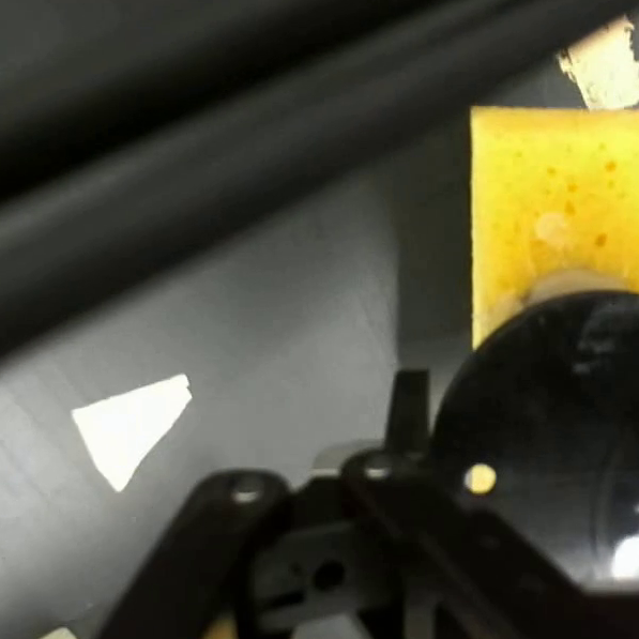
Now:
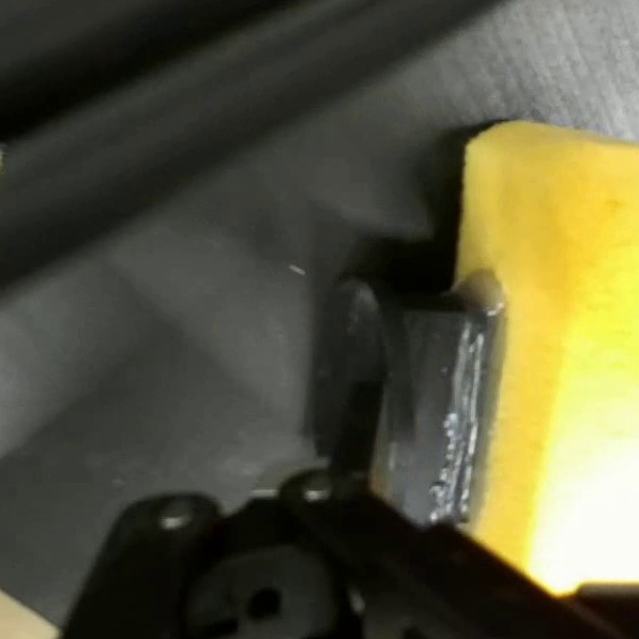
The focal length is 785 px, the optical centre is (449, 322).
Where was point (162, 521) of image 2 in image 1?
on the gripper
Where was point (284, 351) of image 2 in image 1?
hidden
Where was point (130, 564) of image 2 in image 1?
on the gripper
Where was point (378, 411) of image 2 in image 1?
on the gripper
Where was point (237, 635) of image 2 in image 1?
on the gripper
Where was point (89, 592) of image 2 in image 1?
on the gripper
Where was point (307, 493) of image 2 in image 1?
on the gripper
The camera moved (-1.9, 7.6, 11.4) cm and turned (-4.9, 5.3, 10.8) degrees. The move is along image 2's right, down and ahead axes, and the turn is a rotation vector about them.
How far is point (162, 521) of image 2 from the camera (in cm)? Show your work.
Same point in image 1: it moves with the camera, so can't triangulate
Estimated depth ≈ 10.4 cm
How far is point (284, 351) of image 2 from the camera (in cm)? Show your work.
Same point in image 1: hidden, so can't triangulate
Estimated depth ≈ 23.6 cm
